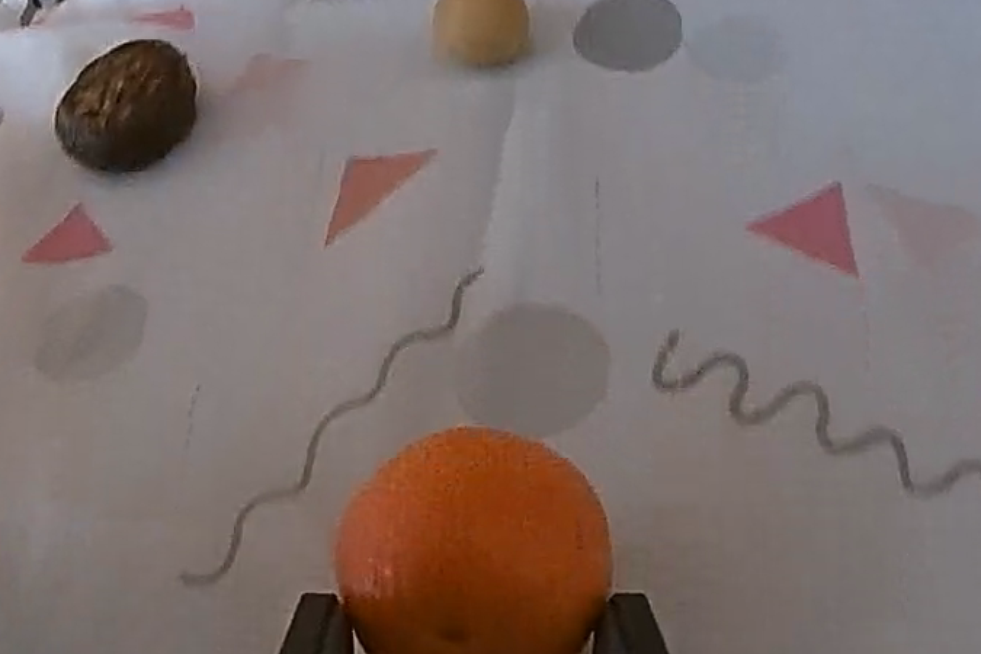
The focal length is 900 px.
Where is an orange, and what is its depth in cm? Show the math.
Position in the image: (477, 542)
Edges: (352, 499), (591, 625)
Size in the image = sqrt((591 - 352)^2 + (625 - 499)^2) = 270 px
Real size: about 3.6 cm
Distance from the camera = focal length * real size / size in the image = 900 * 3.6 / 270 = 12.0 cm
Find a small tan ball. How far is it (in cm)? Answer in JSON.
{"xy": [477, 18], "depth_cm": 22.3}
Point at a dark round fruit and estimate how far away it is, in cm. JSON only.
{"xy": [130, 102], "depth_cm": 22.0}
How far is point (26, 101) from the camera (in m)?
0.263
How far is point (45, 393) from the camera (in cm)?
18.6
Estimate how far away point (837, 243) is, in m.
0.177
